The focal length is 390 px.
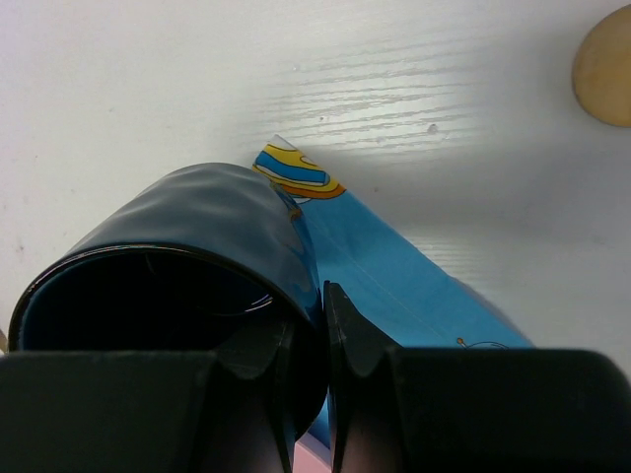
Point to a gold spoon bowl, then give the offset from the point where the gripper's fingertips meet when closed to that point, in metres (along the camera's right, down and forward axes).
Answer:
(602, 70), offset (0.106, -0.081, -0.009)

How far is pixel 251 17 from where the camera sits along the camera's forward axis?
0.190m

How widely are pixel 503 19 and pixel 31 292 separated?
18.7 centimetres

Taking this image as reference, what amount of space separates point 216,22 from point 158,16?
1.48 inches

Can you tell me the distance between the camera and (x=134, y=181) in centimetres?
25.0

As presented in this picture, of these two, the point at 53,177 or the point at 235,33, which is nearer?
the point at 235,33

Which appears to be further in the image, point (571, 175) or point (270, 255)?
point (571, 175)

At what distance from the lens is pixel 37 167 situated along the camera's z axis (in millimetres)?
281

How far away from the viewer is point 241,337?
0.089m

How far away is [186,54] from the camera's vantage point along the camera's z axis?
0.210 meters

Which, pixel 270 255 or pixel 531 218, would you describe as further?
pixel 531 218

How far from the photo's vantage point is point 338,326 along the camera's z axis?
9.6cm

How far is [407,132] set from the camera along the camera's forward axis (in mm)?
179

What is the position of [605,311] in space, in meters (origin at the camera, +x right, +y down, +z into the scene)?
(0.130, 0.034, 0.170)

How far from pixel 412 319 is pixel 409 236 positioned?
4.6cm

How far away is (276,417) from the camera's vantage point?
77 millimetres

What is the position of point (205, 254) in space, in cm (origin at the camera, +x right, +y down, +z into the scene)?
(-2.5, 0.5, 9.3)

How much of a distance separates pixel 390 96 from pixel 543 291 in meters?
0.114
